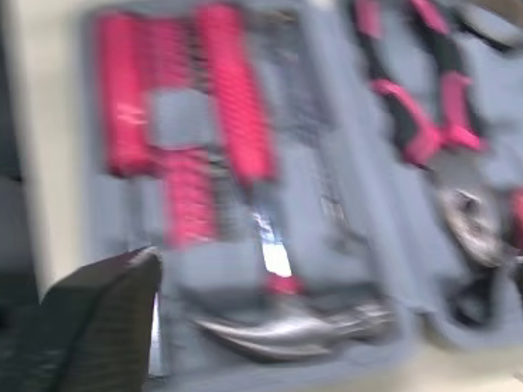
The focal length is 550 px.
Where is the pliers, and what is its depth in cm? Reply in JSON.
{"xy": [444, 145], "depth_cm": 25.4}
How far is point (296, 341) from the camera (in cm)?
21.0
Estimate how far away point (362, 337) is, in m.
0.21
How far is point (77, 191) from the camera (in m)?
0.25
